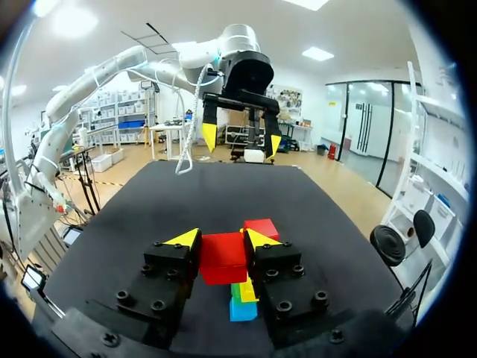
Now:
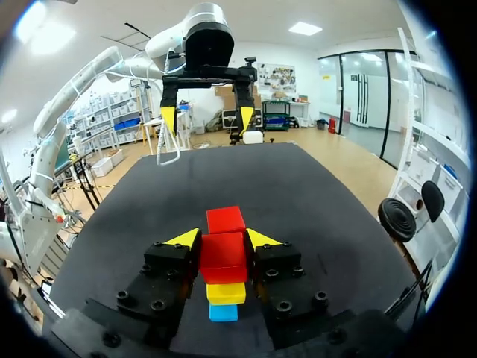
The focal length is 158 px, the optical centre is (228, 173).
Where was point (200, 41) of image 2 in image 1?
[246, 69]
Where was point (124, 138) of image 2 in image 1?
[126, 138]
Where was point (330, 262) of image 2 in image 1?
[329, 274]
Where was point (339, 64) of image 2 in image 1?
[346, 92]
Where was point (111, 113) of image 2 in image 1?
[117, 111]
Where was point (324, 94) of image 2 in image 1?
[328, 120]
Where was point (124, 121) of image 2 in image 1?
[128, 120]
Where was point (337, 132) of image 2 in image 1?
[336, 158]
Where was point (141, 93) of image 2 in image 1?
[149, 96]
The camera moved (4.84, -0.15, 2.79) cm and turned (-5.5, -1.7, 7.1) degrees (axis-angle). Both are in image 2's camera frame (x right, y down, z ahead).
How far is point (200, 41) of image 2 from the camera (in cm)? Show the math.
Match in image 1: (246, 69)
Lens distortion: too large to triangulate
Depth by eye ≈ 15.0 cm
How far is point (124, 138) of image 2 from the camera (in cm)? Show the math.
Match in image 1: (126, 138)
Lens distortion: too large to triangulate
Depth by eye ≈ 387.8 cm
